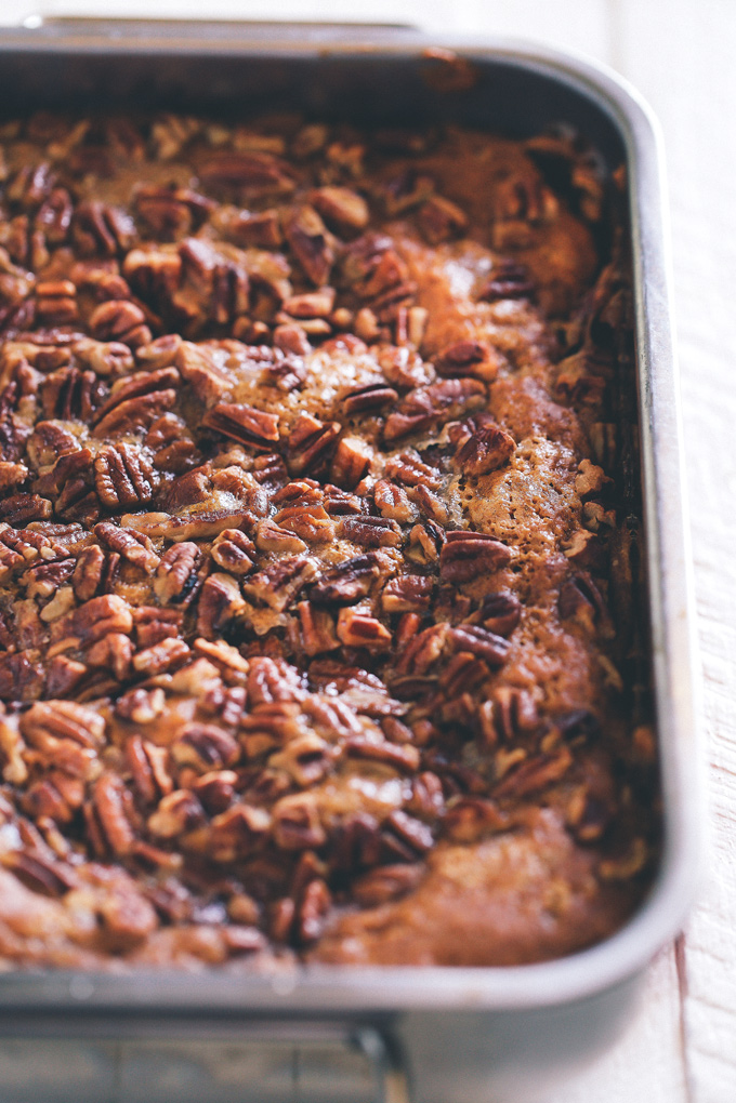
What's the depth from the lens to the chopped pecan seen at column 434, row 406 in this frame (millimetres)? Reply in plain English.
From the lens, the chopped pecan seen at column 434, row 406 is about 352 millimetres away.
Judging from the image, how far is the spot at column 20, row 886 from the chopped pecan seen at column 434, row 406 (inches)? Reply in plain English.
The estimated distance from the chopped pecan seen at column 434, row 406 to the spot at column 20, row 886 is 5.5 inches.
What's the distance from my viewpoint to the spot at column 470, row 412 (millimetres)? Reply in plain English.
From the viewpoint of this photo, the spot at column 470, row 412 is 355 millimetres away.
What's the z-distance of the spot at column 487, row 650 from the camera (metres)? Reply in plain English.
The estimated depth of the spot at column 487, row 650 from the camera is 0.315 metres.
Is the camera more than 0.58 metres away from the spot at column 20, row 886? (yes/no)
no
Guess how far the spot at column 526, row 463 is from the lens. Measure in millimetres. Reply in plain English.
The range from the camera to the spot at column 526, row 463 is 343 millimetres.
